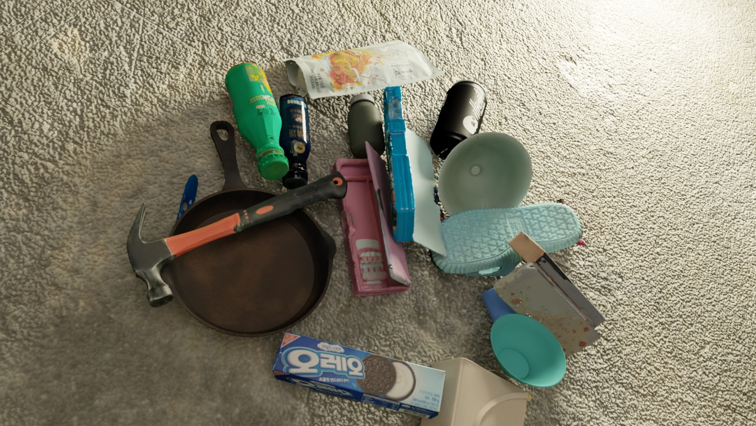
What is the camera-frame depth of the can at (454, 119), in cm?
100.1
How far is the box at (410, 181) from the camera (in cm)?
87.4
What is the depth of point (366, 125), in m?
0.91
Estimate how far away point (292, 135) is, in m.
0.85
